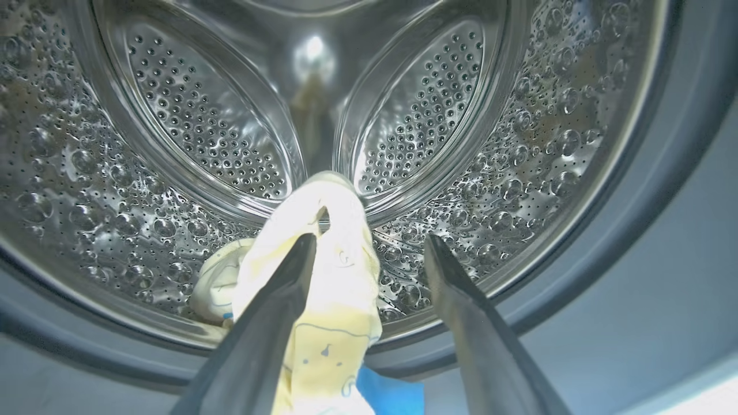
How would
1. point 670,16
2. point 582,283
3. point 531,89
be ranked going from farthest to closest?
point 531,89 → point 582,283 → point 670,16

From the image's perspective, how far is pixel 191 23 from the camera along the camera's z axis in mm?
301

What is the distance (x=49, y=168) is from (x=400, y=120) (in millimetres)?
386

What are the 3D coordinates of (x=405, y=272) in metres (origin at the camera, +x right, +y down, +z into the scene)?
(0.048, 0.095, 0.365)

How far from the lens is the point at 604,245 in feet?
0.464

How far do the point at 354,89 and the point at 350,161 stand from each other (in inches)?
4.27

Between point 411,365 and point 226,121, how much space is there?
360 millimetres

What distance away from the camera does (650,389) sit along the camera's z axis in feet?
0.342

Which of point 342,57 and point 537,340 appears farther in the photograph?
point 342,57

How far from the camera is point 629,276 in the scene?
5.00 inches

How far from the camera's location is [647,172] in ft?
0.411

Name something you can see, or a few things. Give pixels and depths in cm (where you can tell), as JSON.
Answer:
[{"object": "steel drum", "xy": [202, 127], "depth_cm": 37.5}, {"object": "cream-yellow garment", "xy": [331, 289]}]

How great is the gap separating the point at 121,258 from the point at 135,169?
12.0 centimetres

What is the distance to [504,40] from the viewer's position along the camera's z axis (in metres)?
0.375

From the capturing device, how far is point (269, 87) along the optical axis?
35.1 centimetres

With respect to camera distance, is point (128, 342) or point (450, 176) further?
point (450, 176)

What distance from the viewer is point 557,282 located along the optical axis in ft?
0.520

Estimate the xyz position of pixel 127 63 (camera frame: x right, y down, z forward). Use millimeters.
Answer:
(-278, -158, 317)
